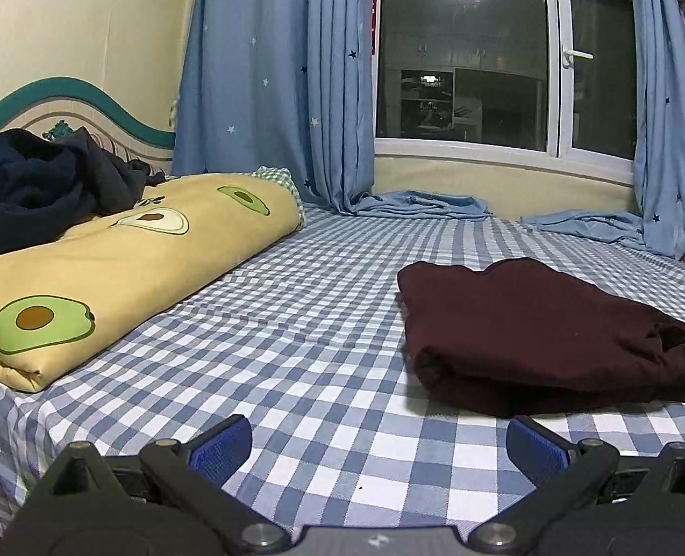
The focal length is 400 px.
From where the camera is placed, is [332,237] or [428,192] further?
[428,192]

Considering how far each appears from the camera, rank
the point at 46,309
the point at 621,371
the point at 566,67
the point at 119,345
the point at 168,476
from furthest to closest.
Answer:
the point at 566,67, the point at 119,345, the point at 46,309, the point at 621,371, the point at 168,476

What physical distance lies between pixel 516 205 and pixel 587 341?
131.7cm

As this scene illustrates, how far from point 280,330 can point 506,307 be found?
271mm

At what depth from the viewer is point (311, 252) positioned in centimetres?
88.9

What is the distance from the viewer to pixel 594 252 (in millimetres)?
982

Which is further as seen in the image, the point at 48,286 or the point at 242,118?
the point at 242,118

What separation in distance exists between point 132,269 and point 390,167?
1262 millimetres

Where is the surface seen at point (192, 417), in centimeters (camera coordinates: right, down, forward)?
(-12.7, 11.2, 30.0)

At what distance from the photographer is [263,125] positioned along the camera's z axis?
1591 millimetres

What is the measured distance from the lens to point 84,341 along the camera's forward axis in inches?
14.93

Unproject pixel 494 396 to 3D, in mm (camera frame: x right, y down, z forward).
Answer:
(124, 96, 299)

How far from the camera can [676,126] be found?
3.339ft

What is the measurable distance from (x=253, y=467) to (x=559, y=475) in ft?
0.745

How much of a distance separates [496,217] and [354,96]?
743 millimetres

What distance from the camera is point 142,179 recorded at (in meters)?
0.909

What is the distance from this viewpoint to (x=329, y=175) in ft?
4.843

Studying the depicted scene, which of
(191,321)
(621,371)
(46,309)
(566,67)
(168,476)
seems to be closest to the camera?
(168,476)

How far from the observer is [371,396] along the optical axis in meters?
0.336

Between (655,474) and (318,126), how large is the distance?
4.987ft

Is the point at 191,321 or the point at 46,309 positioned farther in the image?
the point at 191,321

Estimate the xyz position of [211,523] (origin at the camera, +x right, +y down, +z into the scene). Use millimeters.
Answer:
(-25, 43, 59)

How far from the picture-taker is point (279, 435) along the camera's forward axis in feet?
0.929
